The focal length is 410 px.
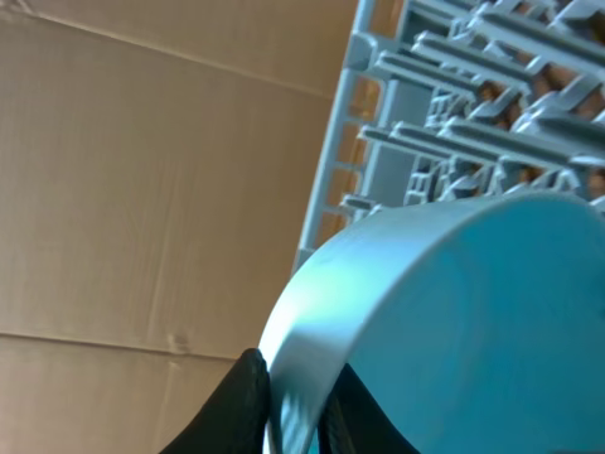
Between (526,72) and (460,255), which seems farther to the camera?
(526,72)

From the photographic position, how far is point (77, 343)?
20.34 inches

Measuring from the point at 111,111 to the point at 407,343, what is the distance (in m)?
0.453

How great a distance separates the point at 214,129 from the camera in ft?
1.649

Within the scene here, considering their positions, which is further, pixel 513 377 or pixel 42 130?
pixel 42 130

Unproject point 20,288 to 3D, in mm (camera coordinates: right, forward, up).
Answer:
(-346, 484, -75)

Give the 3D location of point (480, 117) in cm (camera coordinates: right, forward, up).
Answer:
(12.6, 29.5, 7.7)

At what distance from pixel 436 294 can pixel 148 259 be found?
0.449 m

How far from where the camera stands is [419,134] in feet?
0.837

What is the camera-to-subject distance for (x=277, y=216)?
54.7cm

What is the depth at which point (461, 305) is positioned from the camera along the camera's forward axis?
0.471 feet

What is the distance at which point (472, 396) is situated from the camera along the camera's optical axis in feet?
0.482

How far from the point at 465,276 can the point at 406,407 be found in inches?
1.97

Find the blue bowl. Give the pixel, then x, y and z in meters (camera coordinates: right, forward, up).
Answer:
(472, 317), at (0.059, 0.145, -0.032)

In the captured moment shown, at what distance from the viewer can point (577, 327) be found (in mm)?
138

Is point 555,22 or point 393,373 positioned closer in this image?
point 393,373

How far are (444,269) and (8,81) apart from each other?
0.507 meters

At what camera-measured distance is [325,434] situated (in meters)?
0.069
